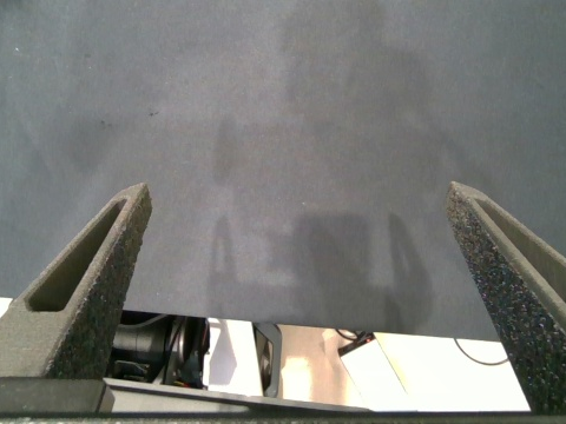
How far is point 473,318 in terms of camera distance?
0.735ft

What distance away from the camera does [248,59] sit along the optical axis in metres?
0.232

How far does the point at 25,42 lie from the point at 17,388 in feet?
0.862

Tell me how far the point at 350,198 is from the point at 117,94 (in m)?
0.160

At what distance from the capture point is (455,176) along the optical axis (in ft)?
0.739

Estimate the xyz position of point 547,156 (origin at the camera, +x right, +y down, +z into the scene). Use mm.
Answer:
(149, -32, 223)

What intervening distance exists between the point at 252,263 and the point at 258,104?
97 mm

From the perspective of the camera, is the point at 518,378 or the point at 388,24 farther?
the point at 388,24

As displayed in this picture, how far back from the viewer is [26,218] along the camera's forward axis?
9.47 inches

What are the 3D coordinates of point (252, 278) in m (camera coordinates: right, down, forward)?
(-0.019, 0.040, 0.232)

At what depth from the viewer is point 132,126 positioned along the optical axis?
236 millimetres

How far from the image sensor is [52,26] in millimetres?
240

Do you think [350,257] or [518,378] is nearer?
[518,378]

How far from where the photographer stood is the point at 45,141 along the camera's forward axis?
0.240 m

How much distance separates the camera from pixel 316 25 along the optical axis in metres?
0.230

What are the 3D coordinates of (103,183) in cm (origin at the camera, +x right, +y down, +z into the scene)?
(-11.5, -1.8, 23.7)

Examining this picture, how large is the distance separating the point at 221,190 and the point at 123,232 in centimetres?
13.6

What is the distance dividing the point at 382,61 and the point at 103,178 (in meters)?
0.185

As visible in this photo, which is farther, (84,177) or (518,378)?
(84,177)

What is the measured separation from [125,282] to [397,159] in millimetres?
173

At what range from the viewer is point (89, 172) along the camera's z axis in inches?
9.36
